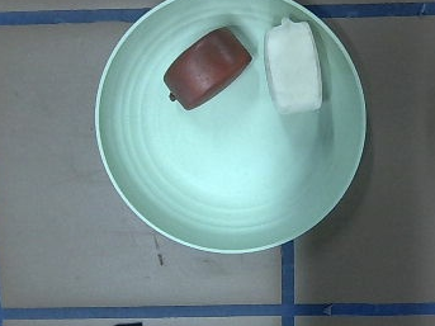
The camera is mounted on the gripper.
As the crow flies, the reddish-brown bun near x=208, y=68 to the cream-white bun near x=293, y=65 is 6 centimeters.
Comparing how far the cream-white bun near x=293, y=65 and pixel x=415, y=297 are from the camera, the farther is pixel x=415, y=297.
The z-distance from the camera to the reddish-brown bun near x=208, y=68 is 41 centimeters.
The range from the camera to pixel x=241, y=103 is 45 centimeters.
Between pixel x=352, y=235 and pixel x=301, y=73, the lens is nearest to pixel x=301, y=73.
